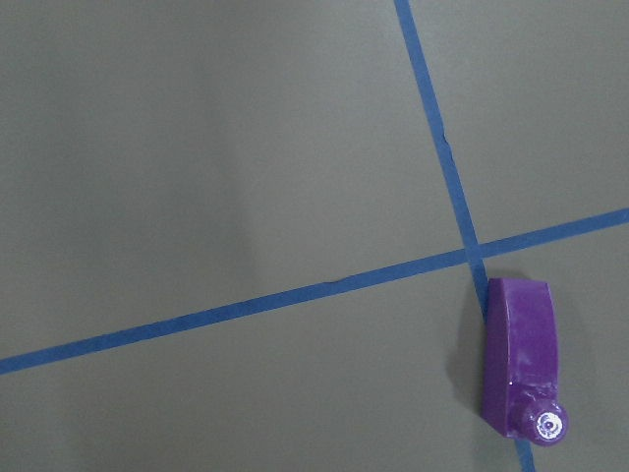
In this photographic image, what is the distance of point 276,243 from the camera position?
31.4 cm

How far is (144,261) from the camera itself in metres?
0.313

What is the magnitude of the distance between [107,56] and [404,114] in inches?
8.41

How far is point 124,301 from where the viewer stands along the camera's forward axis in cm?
31.1

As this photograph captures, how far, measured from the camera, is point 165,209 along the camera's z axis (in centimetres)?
31.5

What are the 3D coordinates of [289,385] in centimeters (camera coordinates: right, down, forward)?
(-1.7, 9.9, 30.7)

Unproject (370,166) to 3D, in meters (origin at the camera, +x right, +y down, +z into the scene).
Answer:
(0.038, -0.050, 0.318)

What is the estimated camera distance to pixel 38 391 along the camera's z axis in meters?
0.307

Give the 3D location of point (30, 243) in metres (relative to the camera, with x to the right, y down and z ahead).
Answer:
(-0.196, 0.003, 0.314)

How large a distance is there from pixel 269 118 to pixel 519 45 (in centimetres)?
18.4

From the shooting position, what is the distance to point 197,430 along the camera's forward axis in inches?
12.00

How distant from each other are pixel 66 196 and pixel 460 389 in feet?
0.983

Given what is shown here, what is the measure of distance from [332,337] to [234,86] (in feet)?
0.616

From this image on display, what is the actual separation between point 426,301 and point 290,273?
94 mm

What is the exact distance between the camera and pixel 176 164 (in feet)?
1.042

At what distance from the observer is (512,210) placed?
315mm

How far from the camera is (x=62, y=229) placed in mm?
315

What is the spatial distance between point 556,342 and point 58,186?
341mm
